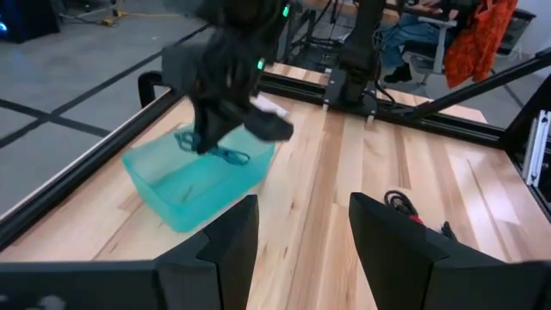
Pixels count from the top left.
find the forward offset of the teal tray located at (188, 184) from the fingertips along the approach axis
(Unit: cm) No need to be exact. Say it as you would aloud.
Answer: Twenty-nine centimetres
The teal tray located at (188, 184) - right of the hand or not? Answer yes or no.
Answer: No
